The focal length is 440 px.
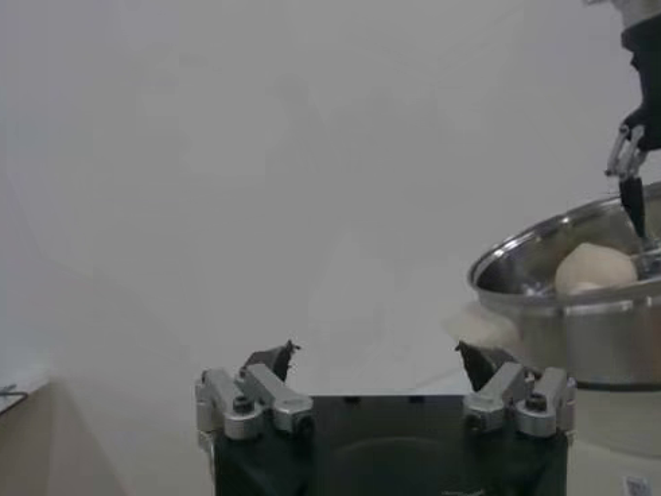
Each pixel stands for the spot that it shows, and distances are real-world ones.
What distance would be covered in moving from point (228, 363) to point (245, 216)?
0.24 metres

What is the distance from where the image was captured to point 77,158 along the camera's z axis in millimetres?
681

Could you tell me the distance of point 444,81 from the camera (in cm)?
66.9

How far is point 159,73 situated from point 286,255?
32.8 centimetres

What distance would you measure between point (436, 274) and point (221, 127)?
40.6 centimetres

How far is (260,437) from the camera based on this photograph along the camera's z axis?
14.9 cm

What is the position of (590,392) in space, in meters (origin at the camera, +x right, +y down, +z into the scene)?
(0.190, 0.105, 0.311)

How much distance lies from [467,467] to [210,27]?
0.69 m

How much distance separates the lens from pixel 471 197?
693mm

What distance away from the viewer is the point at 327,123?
67.8 centimetres

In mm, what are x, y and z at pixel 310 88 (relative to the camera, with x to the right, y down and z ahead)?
(-30, -240, 671)

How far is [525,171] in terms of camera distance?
686mm

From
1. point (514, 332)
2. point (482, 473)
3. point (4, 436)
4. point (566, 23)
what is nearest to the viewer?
point (482, 473)

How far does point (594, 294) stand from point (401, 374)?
487mm

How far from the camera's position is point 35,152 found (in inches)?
26.72

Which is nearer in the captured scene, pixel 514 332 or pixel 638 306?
pixel 638 306

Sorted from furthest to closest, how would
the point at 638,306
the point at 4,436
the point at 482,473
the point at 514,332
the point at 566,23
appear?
the point at 4,436 > the point at 566,23 > the point at 514,332 > the point at 638,306 > the point at 482,473

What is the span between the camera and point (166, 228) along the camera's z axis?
2.289 feet

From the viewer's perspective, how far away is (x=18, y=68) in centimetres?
66.1

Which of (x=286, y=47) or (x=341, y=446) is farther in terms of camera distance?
(x=286, y=47)

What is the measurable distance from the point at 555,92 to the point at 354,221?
0.37 metres

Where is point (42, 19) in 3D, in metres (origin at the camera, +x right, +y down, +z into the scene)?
(-0.412, -0.327, 0.653)

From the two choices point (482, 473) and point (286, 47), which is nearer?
point (482, 473)
